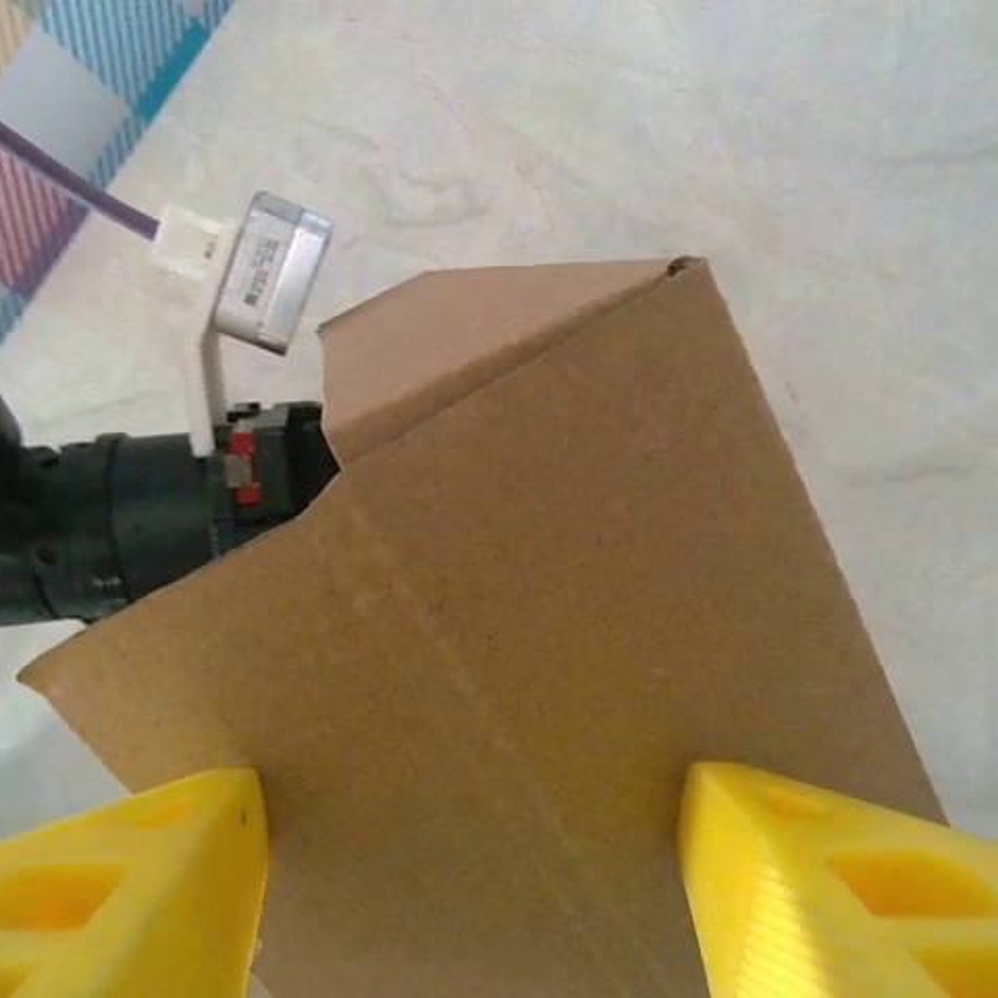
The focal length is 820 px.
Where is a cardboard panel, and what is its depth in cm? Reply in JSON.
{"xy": [552, 603], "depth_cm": 8.5}
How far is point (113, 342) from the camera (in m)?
0.54
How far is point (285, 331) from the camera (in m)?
0.24
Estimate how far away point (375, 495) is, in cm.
8.0
